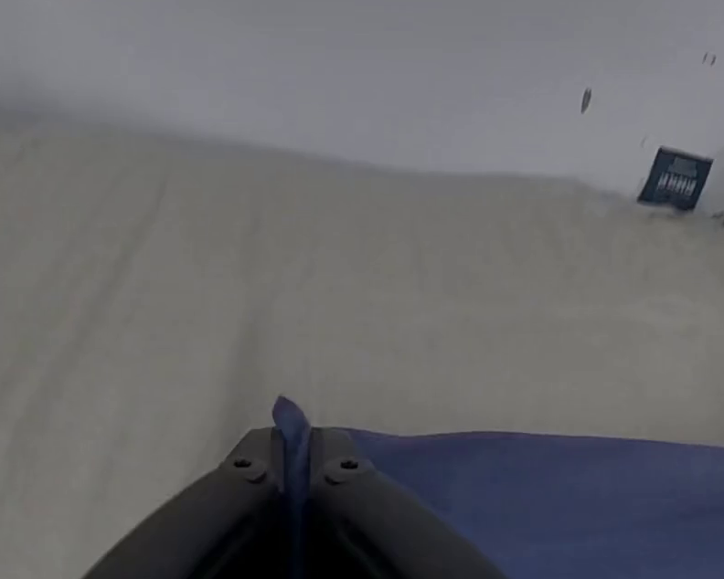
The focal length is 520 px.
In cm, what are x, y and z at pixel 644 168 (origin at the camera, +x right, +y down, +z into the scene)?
(63.5, -24.5, 103.4)

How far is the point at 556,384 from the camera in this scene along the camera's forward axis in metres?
0.575

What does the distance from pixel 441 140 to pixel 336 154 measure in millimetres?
206

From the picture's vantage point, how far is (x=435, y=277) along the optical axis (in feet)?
2.263

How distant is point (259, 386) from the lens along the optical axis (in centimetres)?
49.8

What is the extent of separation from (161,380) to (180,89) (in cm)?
62.9

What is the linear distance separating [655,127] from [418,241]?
652mm

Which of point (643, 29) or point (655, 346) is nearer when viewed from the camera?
point (655, 346)

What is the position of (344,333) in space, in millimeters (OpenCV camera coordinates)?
(-19, 50, 578)

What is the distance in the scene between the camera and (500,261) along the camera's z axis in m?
0.748

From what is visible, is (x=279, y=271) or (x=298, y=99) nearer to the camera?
(x=279, y=271)

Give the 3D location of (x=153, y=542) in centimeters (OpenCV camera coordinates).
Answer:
(-3.1, 4.0, 7.0)

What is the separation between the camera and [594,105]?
0.936 meters

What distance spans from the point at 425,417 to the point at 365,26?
663 mm

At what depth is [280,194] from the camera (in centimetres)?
78.8

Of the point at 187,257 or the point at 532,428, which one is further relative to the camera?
the point at 187,257

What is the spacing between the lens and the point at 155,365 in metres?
0.485

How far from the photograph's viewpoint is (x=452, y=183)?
3.048 ft

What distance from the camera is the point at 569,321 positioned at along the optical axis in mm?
664

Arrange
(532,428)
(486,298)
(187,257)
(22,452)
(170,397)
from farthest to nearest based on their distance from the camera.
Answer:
(486,298), (187,257), (532,428), (170,397), (22,452)

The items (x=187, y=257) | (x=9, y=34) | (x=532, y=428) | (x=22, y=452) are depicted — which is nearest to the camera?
(x=22, y=452)

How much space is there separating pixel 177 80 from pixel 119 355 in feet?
1.978

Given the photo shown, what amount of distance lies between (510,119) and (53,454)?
924mm
